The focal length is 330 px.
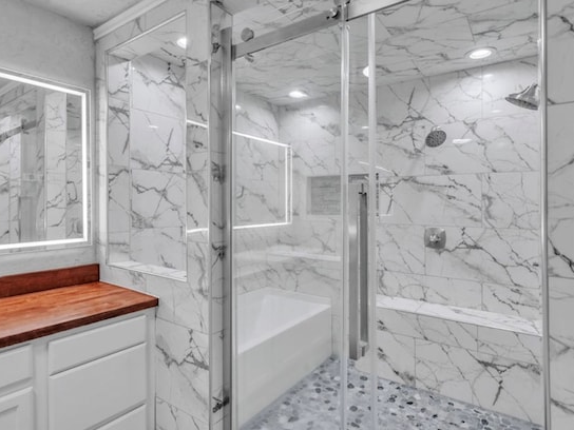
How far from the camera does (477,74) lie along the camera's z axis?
261 centimetres

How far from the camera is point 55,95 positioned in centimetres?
215

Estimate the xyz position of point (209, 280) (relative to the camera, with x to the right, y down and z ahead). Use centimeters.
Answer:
(-39, 34, 170)

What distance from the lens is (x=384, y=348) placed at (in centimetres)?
259

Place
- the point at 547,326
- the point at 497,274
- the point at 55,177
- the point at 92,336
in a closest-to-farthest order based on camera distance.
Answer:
1. the point at 547,326
2. the point at 92,336
3. the point at 55,177
4. the point at 497,274

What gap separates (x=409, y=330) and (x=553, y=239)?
5.83ft

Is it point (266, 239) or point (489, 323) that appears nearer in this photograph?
point (266, 239)

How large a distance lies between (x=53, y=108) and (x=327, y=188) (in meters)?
1.88

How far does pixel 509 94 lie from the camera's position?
2501mm

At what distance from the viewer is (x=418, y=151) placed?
2882mm

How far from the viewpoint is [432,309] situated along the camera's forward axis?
2.60m

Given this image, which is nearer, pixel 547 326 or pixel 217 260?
pixel 547 326

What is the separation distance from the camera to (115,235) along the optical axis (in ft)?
7.51

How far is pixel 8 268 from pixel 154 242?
89 cm

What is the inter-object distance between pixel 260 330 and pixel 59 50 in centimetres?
216

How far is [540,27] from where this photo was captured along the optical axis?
94cm

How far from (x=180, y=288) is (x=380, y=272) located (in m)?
1.89

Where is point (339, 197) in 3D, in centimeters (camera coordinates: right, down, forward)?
(23, -7, 142)

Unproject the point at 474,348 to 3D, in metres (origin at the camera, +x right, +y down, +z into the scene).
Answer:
(1.29, 0.92, 2.26)

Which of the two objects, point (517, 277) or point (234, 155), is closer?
point (234, 155)

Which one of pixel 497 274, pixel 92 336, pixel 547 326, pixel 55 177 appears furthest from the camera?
pixel 497 274

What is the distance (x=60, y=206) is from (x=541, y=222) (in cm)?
251

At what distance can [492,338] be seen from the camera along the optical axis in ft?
7.23
